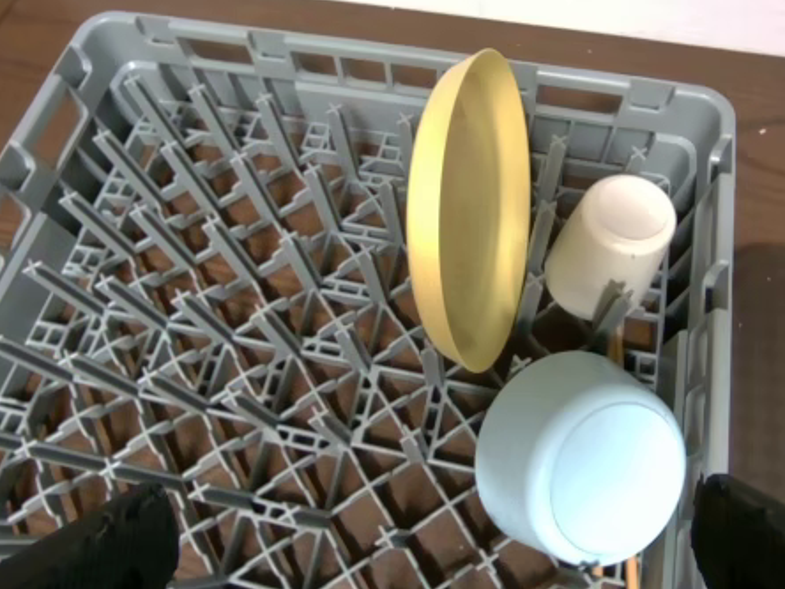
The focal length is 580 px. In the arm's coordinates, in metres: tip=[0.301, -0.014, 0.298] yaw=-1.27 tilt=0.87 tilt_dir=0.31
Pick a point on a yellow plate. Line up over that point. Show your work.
Yellow plate: at (467, 188)
Where the gripper would land: (432, 548)
Error right in the image ≈ 0.023 m
Error up in the image ≈ 0.214 m
Image right, in the arm's axes = (cos(yaw), sin(yaw)) = (cos(-1.27), sin(-1.27)) = (0.296, -0.955)
Image up, in the arm's axes = (-sin(yaw), cos(yaw)) = (0.955, 0.296)
Move = error right * image right + error up * image up = 0.023 * (0.296, -0.955) + 0.214 * (0.955, 0.296) = (0.211, 0.041) m
New position = tip + move = (0.301, -0.014) + (0.211, 0.041) = (0.512, 0.027) m
Distance to move = sqrt(0.211^2 + 0.041^2) = 0.215 m
Lined up already (within 0.02 m)? 0.215 >= 0.02, so no
